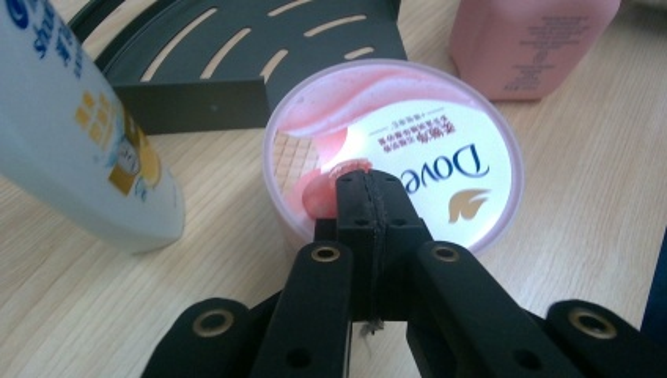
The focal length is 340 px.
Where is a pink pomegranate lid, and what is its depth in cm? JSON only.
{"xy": [383, 114], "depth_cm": 13.6}
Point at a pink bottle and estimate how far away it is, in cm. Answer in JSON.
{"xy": [521, 40], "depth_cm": 19.4}
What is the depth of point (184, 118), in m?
0.209
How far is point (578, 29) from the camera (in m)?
0.187
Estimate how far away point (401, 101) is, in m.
0.139
